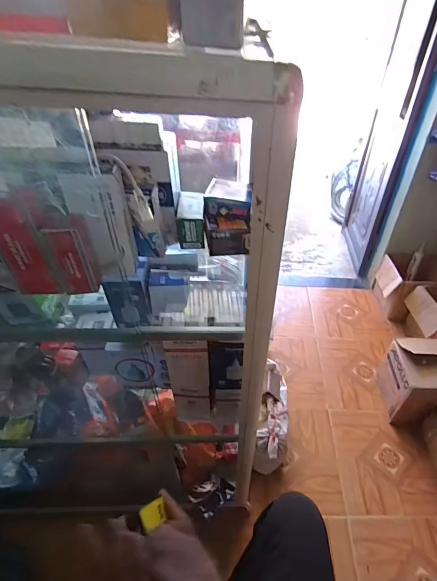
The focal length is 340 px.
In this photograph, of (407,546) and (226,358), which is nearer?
(226,358)

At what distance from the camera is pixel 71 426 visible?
1.042 metres

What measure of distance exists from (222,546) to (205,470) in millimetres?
222

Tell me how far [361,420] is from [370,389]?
0.558 ft

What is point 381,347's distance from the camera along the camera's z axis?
1.507 metres

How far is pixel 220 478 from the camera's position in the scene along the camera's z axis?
3.476 ft

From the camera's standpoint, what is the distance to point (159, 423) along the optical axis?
1.034m

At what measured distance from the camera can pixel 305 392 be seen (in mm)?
1385

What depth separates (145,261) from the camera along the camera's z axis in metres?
0.788

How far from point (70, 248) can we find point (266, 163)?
368 mm

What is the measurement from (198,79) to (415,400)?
1232mm

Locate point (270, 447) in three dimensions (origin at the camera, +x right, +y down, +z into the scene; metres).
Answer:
(0.172, 0.522, 1.058)

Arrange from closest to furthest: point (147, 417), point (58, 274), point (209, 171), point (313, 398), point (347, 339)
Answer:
point (58, 274)
point (209, 171)
point (147, 417)
point (313, 398)
point (347, 339)

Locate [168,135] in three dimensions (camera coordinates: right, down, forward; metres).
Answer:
(-0.086, -0.287, 0.711)

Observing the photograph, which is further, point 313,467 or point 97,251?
point 313,467

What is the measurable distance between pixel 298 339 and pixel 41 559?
121.3 centimetres

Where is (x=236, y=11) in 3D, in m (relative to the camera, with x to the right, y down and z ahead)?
(0.022, -0.260, 0.359)

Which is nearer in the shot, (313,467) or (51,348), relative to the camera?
(51,348)

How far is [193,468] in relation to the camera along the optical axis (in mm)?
1050

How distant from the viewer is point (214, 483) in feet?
3.421

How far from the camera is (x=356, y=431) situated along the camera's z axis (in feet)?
4.100

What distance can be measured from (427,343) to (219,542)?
3.288 ft

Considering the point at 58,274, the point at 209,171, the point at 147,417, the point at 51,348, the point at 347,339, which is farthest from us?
the point at 347,339
